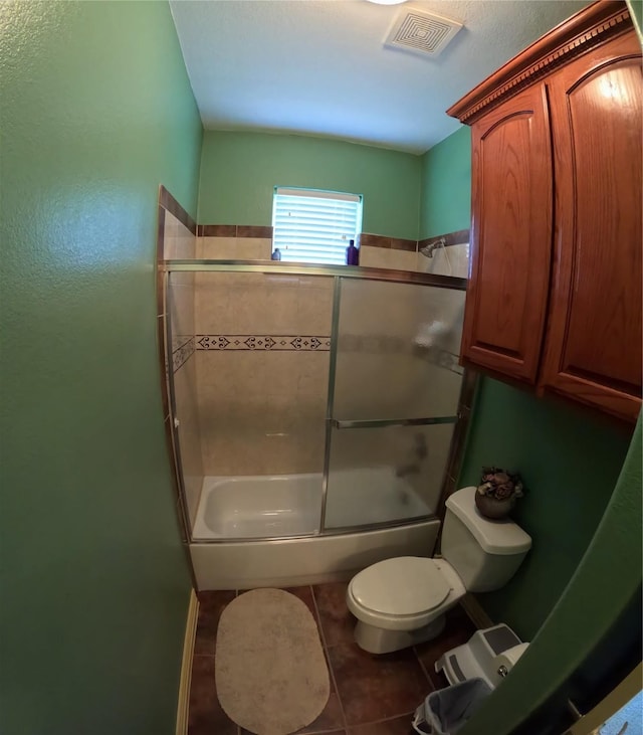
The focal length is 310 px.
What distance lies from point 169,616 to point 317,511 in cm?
104

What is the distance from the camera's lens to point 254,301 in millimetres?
2080

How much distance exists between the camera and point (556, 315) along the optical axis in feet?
2.96

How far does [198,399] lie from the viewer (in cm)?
213

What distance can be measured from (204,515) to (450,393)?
1.62 metres

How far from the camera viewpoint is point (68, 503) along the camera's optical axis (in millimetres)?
635

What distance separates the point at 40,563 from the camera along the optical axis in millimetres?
545

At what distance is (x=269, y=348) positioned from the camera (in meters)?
2.15

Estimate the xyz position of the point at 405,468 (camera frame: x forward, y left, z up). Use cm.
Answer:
(192, -51, -61)

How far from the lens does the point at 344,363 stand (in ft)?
5.52

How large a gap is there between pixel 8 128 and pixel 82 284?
293 mm

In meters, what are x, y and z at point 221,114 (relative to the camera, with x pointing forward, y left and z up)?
(1.84, 0.58, 1.48)

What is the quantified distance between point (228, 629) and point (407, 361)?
5.36 feet

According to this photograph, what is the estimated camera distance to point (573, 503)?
1210 mm

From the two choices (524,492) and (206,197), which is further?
(206,197)

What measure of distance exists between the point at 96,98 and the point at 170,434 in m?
1.17

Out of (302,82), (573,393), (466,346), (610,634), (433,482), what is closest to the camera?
(610,634)

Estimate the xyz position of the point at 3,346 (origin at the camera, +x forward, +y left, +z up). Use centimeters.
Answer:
(47, 48, 3)

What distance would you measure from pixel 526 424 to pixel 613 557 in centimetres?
113

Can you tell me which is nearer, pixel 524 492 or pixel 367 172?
pixel 524 492

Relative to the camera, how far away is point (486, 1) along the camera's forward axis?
110cm

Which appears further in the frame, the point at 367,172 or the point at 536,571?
the point at 367,172

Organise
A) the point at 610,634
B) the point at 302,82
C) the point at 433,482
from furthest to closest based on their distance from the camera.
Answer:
the point at 433,482 → the point at 302,82 → the point at 610,634
